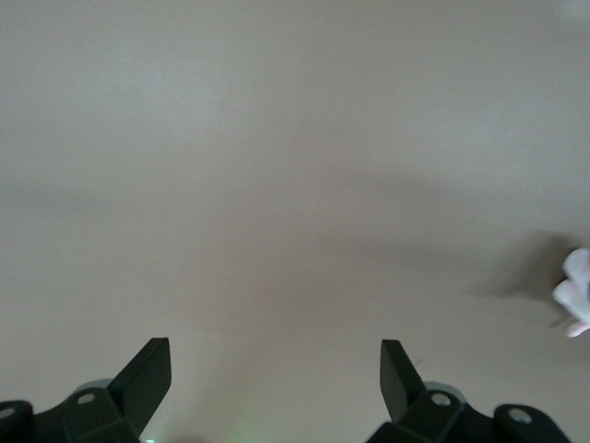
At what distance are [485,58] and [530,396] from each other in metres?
0.593

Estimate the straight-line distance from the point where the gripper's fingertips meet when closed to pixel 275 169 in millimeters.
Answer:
413

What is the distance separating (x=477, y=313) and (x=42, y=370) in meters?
0.773

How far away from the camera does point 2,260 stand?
22.87 inches

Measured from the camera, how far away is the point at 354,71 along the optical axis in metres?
0.515

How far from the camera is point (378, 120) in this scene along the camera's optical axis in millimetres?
532

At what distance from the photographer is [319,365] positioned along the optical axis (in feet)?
2.078

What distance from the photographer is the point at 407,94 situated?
0.524 meters

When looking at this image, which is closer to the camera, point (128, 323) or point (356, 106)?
point (356, 106)

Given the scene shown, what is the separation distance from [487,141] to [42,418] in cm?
59.7

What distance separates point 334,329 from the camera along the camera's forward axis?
0.616 m

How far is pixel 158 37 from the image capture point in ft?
1.647

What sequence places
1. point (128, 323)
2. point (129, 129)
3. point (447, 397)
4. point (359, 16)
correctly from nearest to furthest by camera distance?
point (447, 397) → point (359, 16) → point (129, 129) → point (128, 323)

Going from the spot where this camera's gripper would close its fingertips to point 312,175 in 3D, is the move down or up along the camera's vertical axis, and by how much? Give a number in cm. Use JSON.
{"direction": "up", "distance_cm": 13.9}

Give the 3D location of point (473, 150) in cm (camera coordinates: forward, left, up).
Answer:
(54.4, -26.9, 11.4)

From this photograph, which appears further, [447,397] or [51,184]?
[51,184]

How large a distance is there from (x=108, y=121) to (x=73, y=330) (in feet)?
1.193

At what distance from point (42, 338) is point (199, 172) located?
16.13 inches

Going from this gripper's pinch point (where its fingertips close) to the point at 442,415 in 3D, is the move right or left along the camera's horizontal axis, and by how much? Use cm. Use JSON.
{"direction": "right", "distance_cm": 5.0}

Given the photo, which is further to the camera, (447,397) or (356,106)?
(356,106)

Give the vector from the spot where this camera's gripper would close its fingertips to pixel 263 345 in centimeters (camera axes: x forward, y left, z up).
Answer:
(45.9, 5.0, -14.7)

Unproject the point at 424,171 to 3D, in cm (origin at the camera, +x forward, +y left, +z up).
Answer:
(55.1, -19.6, 8.4)

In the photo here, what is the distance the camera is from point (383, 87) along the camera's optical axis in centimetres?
52.1

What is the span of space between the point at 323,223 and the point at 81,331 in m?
0.457

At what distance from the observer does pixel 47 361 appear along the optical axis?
0.627 meters

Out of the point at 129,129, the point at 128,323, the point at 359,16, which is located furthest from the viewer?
the point at 128,323

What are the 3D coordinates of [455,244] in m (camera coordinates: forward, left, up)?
(0.580, -0.257, -0.030)
